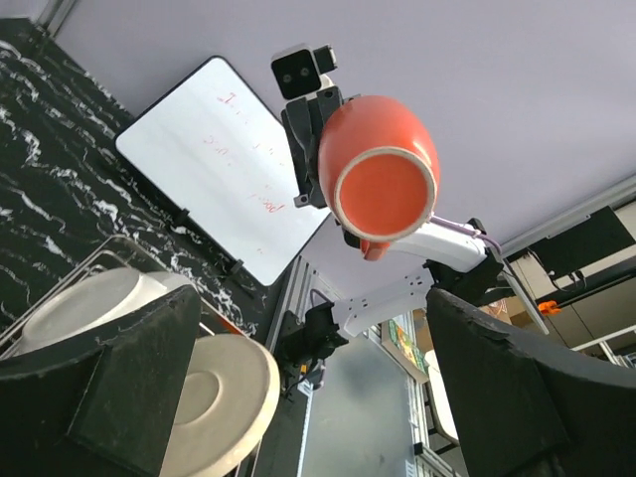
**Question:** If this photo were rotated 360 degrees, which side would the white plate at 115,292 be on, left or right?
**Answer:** left

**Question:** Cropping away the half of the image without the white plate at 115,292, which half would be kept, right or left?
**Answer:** left

